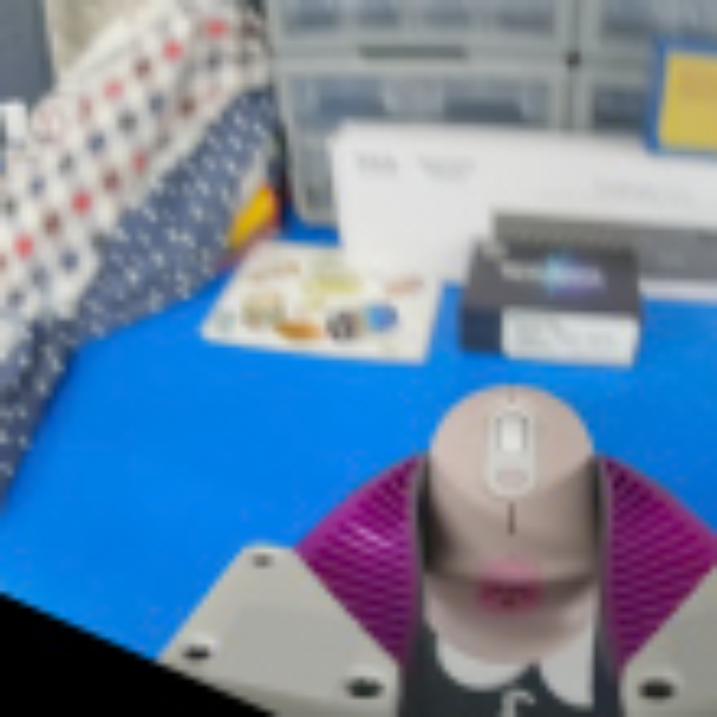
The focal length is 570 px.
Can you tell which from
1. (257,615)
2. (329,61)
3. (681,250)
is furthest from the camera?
(329,61)

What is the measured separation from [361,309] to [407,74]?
8.73 inches

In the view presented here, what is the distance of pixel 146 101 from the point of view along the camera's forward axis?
1.606ft

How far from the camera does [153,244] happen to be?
1.726ft

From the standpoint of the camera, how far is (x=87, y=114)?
0.473 metres

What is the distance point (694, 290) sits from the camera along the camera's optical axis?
1.519 feet

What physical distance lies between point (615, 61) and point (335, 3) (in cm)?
26.4

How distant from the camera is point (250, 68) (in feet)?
1.849

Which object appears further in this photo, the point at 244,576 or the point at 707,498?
the point at 707,498

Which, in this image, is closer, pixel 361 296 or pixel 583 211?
pixel 583 211

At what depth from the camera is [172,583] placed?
0.355m

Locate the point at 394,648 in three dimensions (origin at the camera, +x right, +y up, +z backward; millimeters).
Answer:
(3, -47, -84)

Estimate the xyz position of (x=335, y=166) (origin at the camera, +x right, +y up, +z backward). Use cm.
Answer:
(-2.5, 16.9, -49.3)

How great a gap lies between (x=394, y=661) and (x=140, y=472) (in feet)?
1.289

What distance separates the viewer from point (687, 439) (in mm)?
370

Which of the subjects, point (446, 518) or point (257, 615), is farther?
point (446, 518)

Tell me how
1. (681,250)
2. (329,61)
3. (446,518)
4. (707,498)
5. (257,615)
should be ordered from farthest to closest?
(329,61)
(681,250)
(707,498)
(446,518)
(257,615)

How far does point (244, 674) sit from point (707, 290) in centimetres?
52.3

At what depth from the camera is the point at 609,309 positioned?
16.20 inches

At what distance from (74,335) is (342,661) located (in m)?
0.541

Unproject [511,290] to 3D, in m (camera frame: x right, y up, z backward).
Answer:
(0.122, 0.054, -0.444)

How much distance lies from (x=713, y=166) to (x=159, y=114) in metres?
0.514

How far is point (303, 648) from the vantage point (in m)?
0.084
